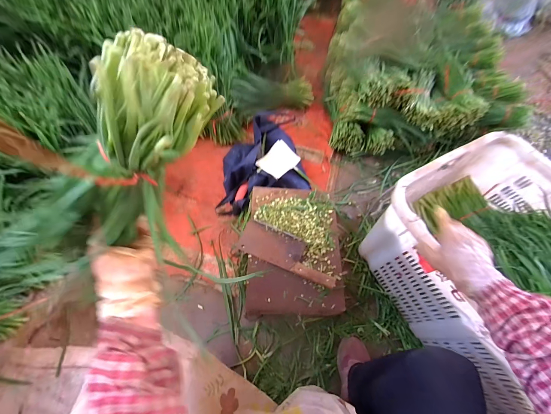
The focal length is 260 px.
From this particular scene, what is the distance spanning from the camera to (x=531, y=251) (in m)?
0.64

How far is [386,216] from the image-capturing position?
67.4 centimetres

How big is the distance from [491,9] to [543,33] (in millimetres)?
389

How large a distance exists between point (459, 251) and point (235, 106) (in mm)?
904

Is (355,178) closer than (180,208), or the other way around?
(180,208)

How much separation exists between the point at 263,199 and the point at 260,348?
0.44m

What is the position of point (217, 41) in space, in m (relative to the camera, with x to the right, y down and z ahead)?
(-0.187, -0.536, 0.846)

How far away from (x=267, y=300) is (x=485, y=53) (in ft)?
4.46

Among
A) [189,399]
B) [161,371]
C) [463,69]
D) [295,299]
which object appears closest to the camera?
[161,371]

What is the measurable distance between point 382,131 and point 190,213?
77.7cm

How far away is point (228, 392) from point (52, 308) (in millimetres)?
577

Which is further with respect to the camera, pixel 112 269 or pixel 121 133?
pixel 112 269

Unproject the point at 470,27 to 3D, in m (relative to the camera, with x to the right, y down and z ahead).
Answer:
(0.889, -0.817, 1.186)

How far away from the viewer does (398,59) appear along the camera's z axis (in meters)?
1.07

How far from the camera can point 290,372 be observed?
72.1 cm

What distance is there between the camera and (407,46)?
44.16 inches

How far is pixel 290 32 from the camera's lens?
3.530 feet

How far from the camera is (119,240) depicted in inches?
13.38

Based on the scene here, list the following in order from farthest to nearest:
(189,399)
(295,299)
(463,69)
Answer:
(463,69)
(295,299)
(189,399)

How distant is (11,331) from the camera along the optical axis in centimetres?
72.6

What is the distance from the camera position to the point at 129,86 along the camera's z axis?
0.21 m

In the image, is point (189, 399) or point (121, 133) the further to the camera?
point (189, 399)

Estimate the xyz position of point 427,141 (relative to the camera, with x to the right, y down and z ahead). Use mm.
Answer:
(605, -260, 1037)
